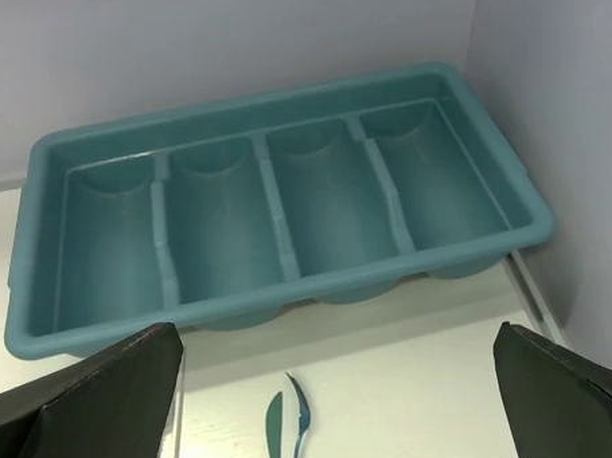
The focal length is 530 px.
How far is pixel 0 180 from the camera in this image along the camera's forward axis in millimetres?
725

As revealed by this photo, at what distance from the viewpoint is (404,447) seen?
45.6 cm

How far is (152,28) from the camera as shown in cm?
61.7

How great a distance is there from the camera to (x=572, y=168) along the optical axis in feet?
1.642

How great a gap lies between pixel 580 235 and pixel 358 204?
0.782ft

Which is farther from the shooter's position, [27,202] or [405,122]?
[405,122]

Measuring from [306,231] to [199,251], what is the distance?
0.399 ft

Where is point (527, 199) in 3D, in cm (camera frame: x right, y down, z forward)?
(21.8, -2.9, 51.1)

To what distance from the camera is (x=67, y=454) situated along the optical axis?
9.0 cm

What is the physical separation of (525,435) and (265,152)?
54.8 centimetres

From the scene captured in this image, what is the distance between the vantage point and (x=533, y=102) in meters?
0.553

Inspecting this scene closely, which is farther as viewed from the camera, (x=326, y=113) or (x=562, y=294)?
(x=326, y=113)

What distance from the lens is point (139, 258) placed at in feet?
1.962

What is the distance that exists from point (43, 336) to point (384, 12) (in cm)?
51.2

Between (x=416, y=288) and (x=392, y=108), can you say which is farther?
(x=392, y=108)

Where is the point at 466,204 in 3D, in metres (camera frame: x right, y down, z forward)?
(0.177, -0.027, 0.580)

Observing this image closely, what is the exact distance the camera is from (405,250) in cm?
52.9

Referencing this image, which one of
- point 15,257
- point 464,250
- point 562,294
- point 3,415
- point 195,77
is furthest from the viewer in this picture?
point 195,77

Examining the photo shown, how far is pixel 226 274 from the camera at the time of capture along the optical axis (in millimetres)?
582

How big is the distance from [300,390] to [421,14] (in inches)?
18.55

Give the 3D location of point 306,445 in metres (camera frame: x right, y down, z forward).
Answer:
(0.000, 0.195, 0.466)

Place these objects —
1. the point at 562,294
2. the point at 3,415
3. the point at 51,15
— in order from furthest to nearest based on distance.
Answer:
the point at 51,15
the point at 562,294
the point at 3,415

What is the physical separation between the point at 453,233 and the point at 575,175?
5.16 inches
